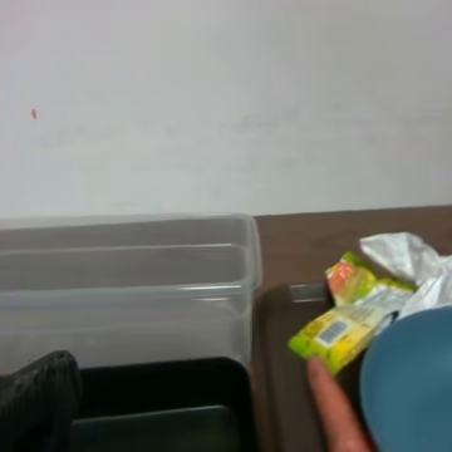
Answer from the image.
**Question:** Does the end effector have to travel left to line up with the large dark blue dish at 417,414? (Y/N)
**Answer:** N

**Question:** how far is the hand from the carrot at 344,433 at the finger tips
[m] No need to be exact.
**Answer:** about 0.20 m

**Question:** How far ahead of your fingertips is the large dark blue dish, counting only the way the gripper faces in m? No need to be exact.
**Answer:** about 0.14 m

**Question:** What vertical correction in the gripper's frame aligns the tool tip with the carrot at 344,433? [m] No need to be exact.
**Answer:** down: 0.16 m

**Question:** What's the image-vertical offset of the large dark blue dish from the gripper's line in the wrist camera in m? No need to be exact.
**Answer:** down: 0.19 m

